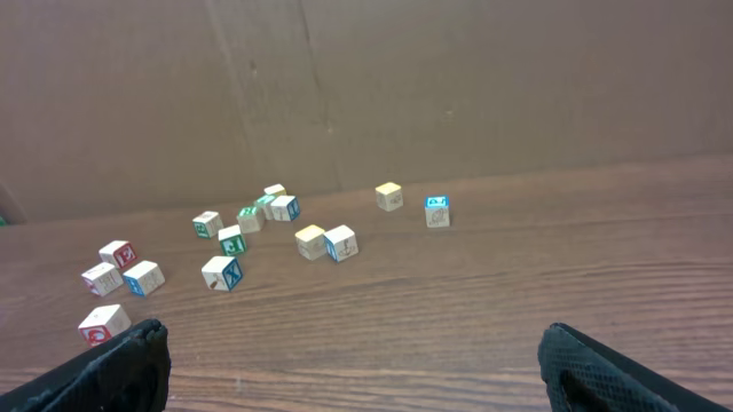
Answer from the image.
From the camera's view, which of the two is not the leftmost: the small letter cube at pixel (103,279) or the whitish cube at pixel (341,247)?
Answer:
the whitish cube
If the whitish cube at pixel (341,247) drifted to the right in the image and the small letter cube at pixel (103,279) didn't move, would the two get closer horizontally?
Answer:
no
